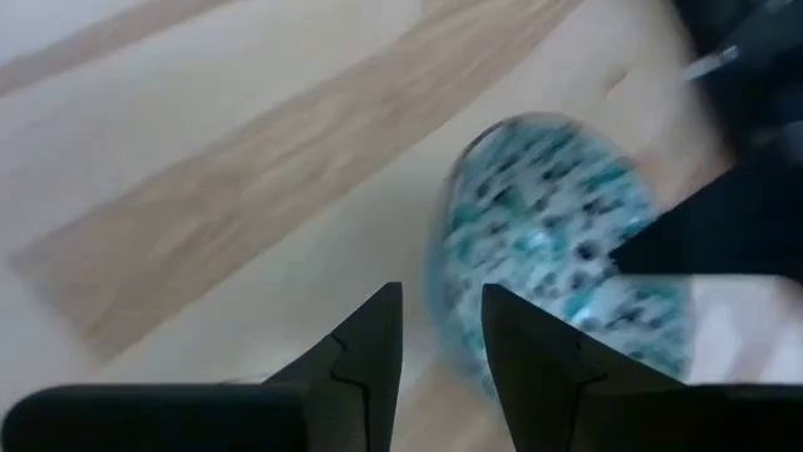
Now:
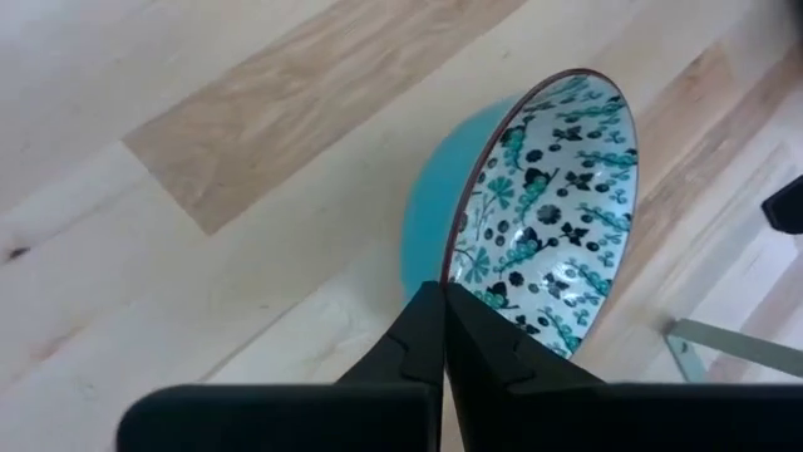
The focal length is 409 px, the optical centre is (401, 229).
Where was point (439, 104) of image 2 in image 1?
[374, 211]
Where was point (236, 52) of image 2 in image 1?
[153, 163]
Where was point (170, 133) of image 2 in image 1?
[66, 250]
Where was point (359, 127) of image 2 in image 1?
[287, 237]
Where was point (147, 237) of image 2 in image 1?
[22, 371]
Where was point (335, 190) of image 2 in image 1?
[257, 305]
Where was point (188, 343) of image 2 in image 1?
out of view
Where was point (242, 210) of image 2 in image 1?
[147, 332]
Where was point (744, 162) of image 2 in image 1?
hidden
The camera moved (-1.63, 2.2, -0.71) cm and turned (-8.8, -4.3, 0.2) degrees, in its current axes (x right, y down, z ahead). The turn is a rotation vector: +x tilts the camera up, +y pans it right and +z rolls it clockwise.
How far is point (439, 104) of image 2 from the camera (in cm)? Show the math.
Match in image 1: (374, 211)
Lens distortion: small
With the camera's turn undone = (374, 211) rotated by (8.8, 4.3, -0.2) degrees = (404, 147)
Disparity in y = 147 - 104 = 43 px
Pixels from centre = 147 - 229 = -82 px
Depth = (focal length * move down - pixels from centre * move ahead) / disparity = (409 * 2.2 - (-82) * (-0.71)) / 43 = (899.8 - 58.22) / 43 = 841.58 / 43 = 19.6 cm
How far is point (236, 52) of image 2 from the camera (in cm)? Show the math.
Match in image 1: (153, 163)
Lens distortion: small
With the camera's turn undone = (153, 163) rotated by (8.8, 4.3, -0.2) degrees = (185, 101)
Disparity in x = 185 - 236 = -51 px
Pixels from centre = 185 - 401 = -216 px
Depth = (focal length * move right - pixels from centre * move ahead) / disparity = (409 * (-1.63) - (-216) * (-0.71)) / (-51) = (-666.67 - 153.36) / (-51) = -820.03 / (-51) = 16.1 cm
